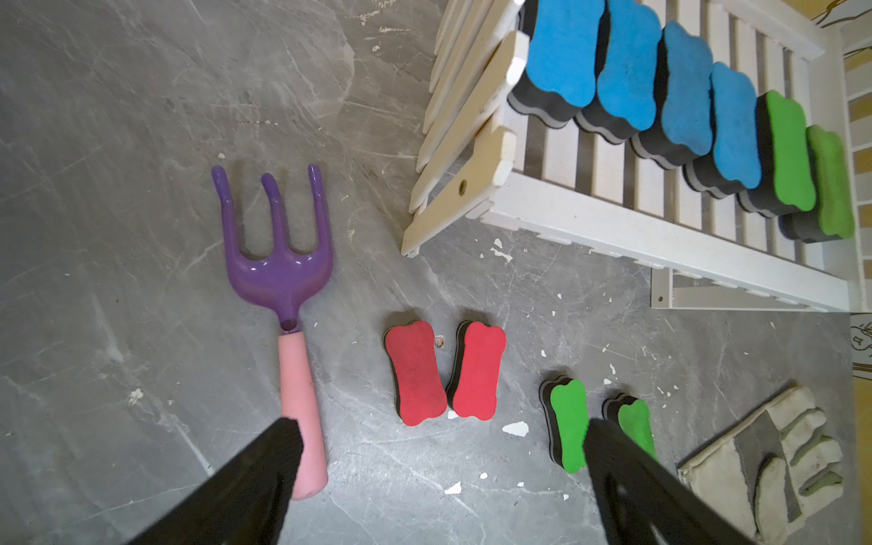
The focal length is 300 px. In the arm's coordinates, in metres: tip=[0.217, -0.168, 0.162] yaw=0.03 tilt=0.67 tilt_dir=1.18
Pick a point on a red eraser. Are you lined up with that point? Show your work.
Red eraser: at (410, 341)
Spot straight below the gripper: (377, 358)
Error right in the picture ≈ 0.022 m
Error up in the picture ≈ 0.014 m
Picture right, in the arm's axes = (cos(yaw), sin(yaw)) = (cos(0.03), sin(0.03)) = (1.000, 0.030)
Picture up, in the arm's axes = (-sin(yaw), cos(yaw)) = (-0.030, 1.000)
Move = error right × picture right + error up × picture up = 0.022 × (1.000, 0.030) + 0.014 × (-0.030, 1.000) = (0.022, 0.015) m
Target = tip + move = (0.217, -0.168) + (0.022, 0.015) = (0.239, -0.153) m
Distance to move = √(0.022² + 0.015²) = 0.027 m
Lined up (within 0.02 m)? 0.027 ≥ 0.02, so no
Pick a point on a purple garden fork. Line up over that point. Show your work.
Purple garden fork: at (279, 280)
Spot straight below the gripper: (377, 358)
Error right in the picture ≈ -0.073 m
Error up in the picture ≈ 0.057 m
Picture right, in the arm's axes = (cos(yaw), sin(yaw)) = (cos(0.03), sin(0.03)) = (1.000, 0.030)
Picture up, in the arm's axes = (-sin(yaw), cos(yaw)) = (-0.030, 1.000)
Move = error right × picture right + error up × picture up = -0.073 × (1.000, 0.030) + 0.057 × (-0.030, 1.000) = (-0.075, 0.055) m
Target = tip + move = (0.217, -0.168) + (-0.075, 0.055) = (0.142, -0.113) m
Distance to move = √((-0.075)² + 0.055²) = 0.093 m
Lined up to begin with (within 0.02 m)? 0.093 ≥ 0.02, so no
